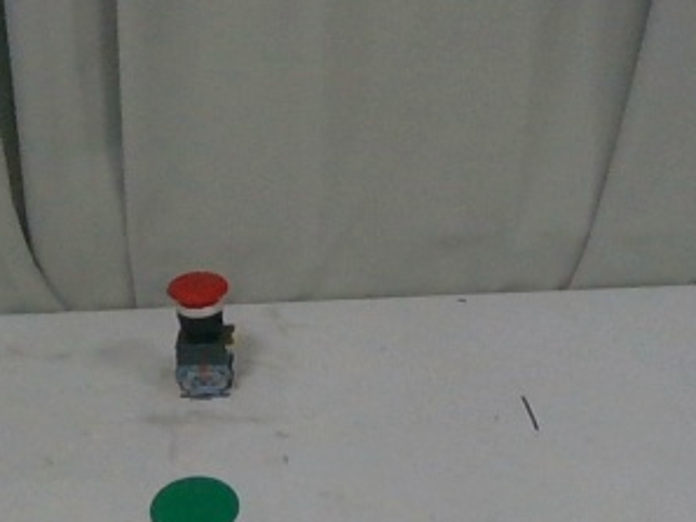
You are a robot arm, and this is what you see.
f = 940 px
The estimated depth of the point at (687, 429) from the camera is 0.575 m.
The distance between the lens and the point at (390, 321) is 0.697 m.
The point at (594, 97) lies at roughly 0.654 m from the camera.
